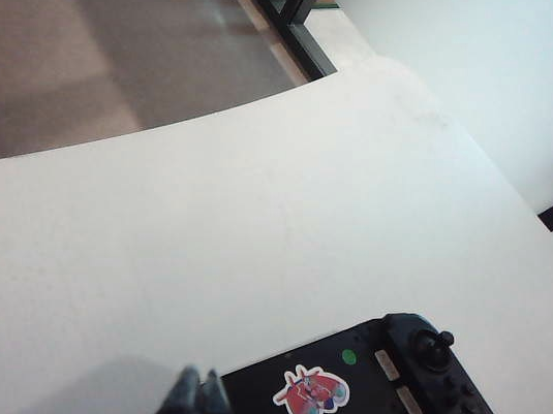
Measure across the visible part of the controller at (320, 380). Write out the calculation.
Actual size ≈ 16.9 cm
Edges: (223, 380), (470, 380)
Size in pixels = 470 − 223 = 247 px
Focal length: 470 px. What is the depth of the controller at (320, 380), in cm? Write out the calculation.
Distance = focal length × actual size ÷ size in pixels = 470 × 16.9 ÷ 247 = 32.2 cm
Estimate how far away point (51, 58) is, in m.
1.259
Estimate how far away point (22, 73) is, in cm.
120.2
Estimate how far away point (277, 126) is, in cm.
43.7
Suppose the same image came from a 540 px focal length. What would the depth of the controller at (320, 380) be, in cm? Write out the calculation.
Distance = focal length × actual size ÷ size in pixels = 540 × 16.9 ÷ 247 = 36.9 cm
